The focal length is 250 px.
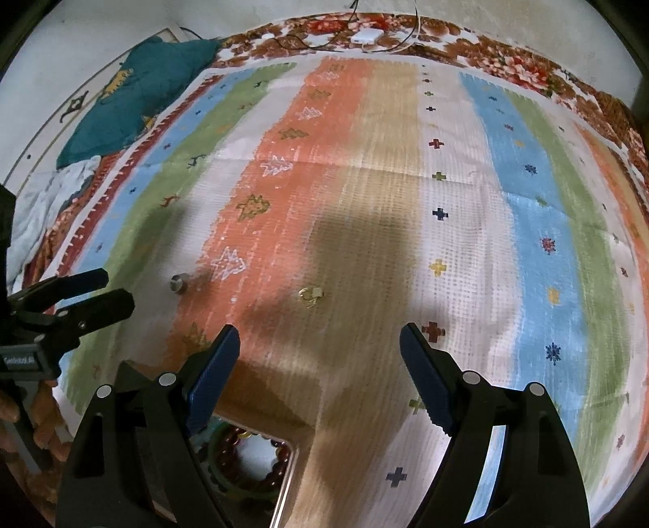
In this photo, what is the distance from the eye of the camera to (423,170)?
0.834ft

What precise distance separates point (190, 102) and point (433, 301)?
66.9 centimetres

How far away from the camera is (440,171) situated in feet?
0.82

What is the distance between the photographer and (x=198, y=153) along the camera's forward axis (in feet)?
1.08

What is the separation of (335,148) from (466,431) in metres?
0.31

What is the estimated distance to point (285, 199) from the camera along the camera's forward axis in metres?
0.26

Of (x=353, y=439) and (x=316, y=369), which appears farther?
(x=316, y=369)

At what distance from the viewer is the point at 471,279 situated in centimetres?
19.2

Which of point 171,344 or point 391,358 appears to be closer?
point 391,358

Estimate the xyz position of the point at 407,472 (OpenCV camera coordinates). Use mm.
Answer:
(60, 146, 125)

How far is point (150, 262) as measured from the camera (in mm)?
246

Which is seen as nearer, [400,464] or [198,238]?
[400,464]

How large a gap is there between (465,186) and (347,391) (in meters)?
0.24

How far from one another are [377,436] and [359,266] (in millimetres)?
140

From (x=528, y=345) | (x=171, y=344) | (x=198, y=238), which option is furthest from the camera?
(x=198, y=238)

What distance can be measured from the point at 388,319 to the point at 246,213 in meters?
0.18

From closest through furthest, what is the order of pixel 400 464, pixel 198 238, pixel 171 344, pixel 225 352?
pixel 225 352 → pixel 400 464 → pixel 171 344 → pixel 198 238

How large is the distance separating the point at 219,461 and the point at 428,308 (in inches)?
8.27

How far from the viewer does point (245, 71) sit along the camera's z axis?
19.37 inches

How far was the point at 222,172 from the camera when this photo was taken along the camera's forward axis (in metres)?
0.30

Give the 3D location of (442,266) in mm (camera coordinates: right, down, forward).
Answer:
(105, 0, 203)

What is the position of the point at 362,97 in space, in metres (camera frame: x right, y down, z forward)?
(0.064, -0.282, 0.345)

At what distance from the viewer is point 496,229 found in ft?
0.68
